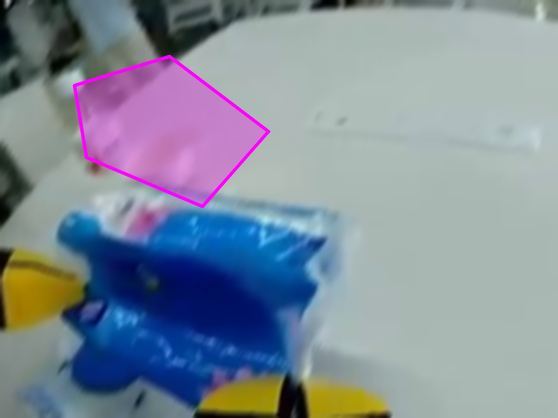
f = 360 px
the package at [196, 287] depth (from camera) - 13.8 centimetres
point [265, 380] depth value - 10.2 centimetres
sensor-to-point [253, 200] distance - 35.6 centimetres
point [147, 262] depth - 14.4 centimetres
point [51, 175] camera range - 55.8 centimetres
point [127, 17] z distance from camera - 208.0 centimetres
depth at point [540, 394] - 15.7 centimetres
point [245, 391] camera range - 9.4 centimetres
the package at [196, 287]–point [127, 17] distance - 259.0 centimetres
